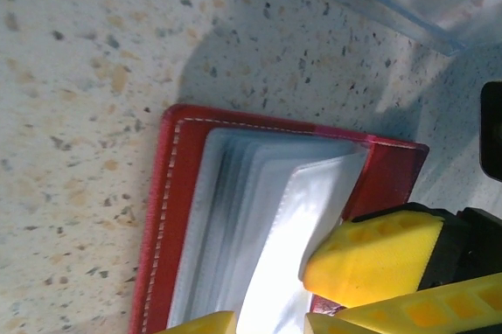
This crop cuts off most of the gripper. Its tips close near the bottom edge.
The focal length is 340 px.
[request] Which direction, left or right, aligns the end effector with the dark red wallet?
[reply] right
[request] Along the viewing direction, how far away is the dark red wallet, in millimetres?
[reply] 171 millimetres
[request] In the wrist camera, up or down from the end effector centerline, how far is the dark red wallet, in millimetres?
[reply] up: 14 millimetres
